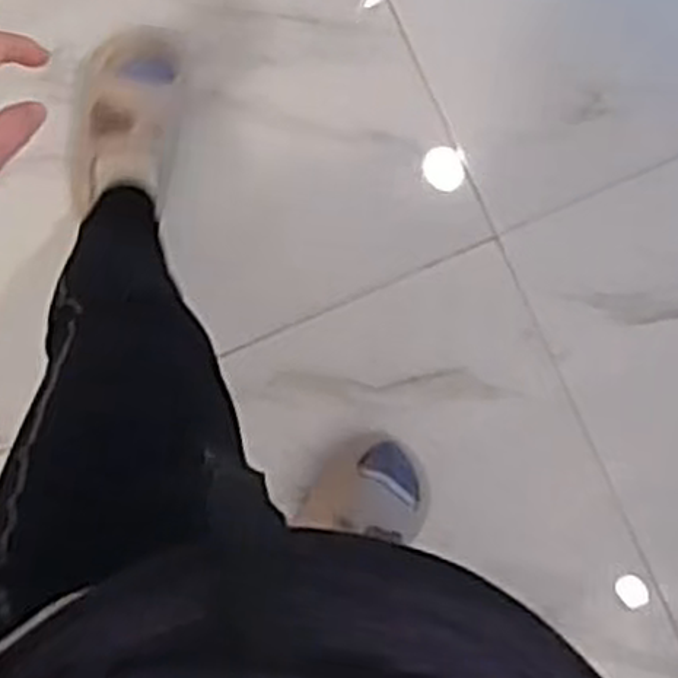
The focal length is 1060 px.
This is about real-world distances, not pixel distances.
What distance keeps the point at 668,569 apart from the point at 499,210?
1.531 feet

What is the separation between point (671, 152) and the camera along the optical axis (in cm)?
134.5

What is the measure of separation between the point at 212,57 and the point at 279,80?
8.9cm

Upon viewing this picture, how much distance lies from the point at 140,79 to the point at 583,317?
0.617m

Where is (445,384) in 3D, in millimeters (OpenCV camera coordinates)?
(125, 51, 1344)

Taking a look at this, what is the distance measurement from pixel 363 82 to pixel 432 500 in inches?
20.26

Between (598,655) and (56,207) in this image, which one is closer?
(56,207)

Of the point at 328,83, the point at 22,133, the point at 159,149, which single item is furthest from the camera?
the point at 328,83

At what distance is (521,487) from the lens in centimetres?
137.5

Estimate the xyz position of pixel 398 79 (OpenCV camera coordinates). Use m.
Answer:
(0.075, -0.317, 1.291)

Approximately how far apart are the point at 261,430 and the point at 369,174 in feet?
1.207

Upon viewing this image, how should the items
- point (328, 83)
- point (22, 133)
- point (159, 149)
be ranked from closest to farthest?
point (22, 133)
point (159, 149)
point (328, 83)

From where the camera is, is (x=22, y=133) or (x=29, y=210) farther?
(x=29, y=210)

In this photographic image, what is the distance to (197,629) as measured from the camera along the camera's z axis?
1.083 feet

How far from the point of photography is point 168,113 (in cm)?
116.3

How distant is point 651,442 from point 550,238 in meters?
0.274

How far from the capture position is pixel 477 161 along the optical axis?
1.335 meters

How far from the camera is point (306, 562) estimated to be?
0.400 metres

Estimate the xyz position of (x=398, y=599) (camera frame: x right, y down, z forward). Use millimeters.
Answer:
(18, 84, 373)

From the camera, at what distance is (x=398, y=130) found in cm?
131.6

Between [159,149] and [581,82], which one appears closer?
[159,149]

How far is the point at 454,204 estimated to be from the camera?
4.411ft

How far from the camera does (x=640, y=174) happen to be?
1.348m
